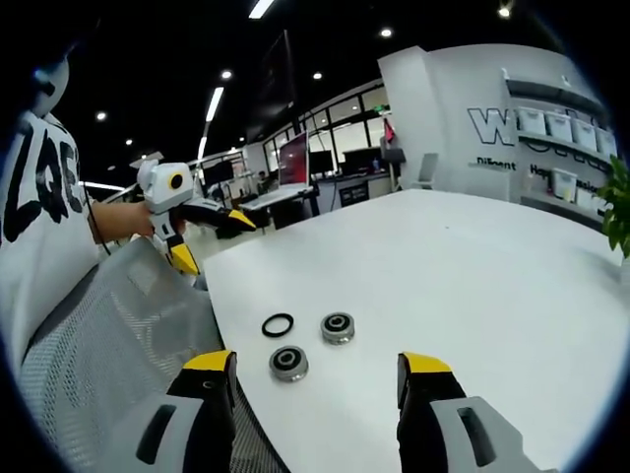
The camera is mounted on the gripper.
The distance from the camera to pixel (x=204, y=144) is 13 feet.
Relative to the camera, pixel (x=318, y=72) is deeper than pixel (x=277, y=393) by 7 feet.
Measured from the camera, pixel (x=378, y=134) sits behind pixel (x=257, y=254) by 8 feet.
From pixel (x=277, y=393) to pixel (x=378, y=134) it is 12 feet.
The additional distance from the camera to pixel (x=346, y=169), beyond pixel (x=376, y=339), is 7 feet.
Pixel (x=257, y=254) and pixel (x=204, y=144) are 16 feet apart.
